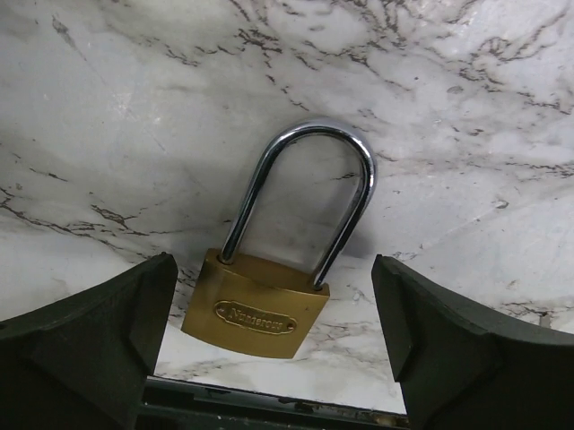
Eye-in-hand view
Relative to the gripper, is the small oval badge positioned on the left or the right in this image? left
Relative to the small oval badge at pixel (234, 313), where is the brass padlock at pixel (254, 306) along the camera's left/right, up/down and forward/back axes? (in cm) right by 0.9 cm, then up by 0.3 cm, then back by 0.1 cm
